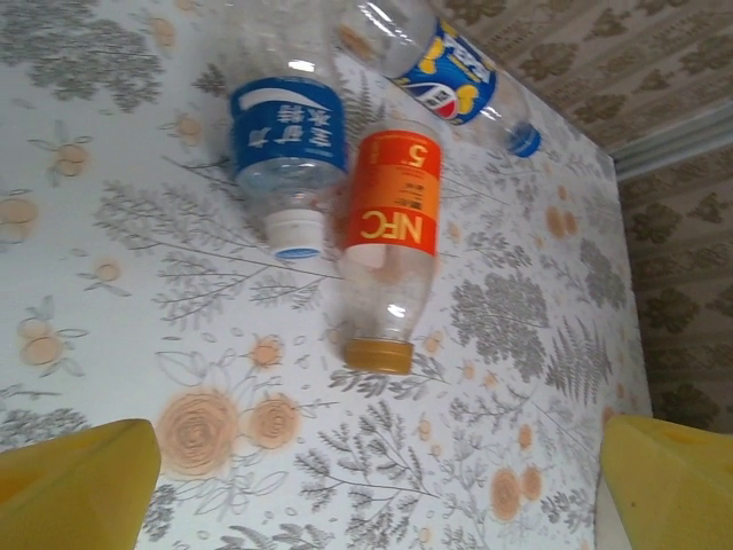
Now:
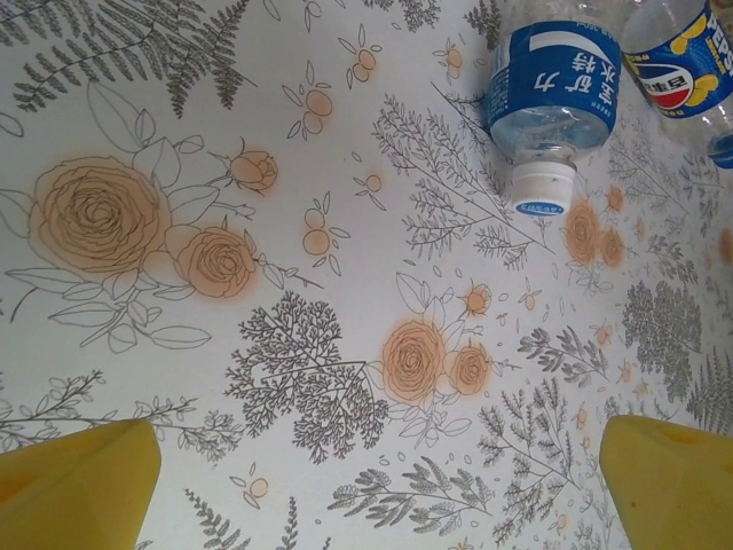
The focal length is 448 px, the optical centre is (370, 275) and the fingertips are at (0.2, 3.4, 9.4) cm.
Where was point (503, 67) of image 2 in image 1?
[230, 127]
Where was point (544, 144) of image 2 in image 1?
[286, 193]
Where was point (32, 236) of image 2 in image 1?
out of view
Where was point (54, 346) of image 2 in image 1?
out of view
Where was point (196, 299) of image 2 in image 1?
out of view
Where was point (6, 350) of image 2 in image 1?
out of view
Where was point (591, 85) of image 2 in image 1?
[303, 133]
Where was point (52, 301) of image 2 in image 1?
out of view
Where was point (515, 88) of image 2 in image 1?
[239, 148]
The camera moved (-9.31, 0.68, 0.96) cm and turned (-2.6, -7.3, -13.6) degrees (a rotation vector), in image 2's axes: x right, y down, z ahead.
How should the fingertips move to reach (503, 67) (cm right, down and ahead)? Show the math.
Match in image 1: (230, 127)
Lens distortion: small
Corrected for the turn = (230, 127) rotated by (2.6, 7.3, 13.6) degrees = (328, 86)
Disparity in x = 328 - 503 = -175 px
Pixels from centre = 328 - 370 = -42 px
Depth = (focal length * move right - pixels from centre * move ahead) / disparity = (448 * (-9.31) - (-42) * 0.96) / (-175) = (-4170.88 - (-40.32)) / (-175) = -4130.56 / (-175) = 23.6 cm
Right of the camera: about 7.1 cm
Down from the camera: about -11.1 cm
Offset = (right, down, depth) - fingertips = (7.1, -11.1, 23.6) - (0.2, 3.4, 9.4) = (6.9, -14.5, 14.2) cm
Is that point where the fingertips would close? no
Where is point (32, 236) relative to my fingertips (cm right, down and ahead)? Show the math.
Match in image 1: out of view, so can't triangulate
Depth by eye: about 13.7 cm
Right of the camera: about -10.5 cm
Down from the camera: about -1.2 cm
Offset = (right, down, depth) - fingertips = (-10.5, -1.2, 13.7) - (0.2, 3.4, 9.4) = (-10.7, -4.6, 4.3) cm
Is that point where the fingertips would close? no
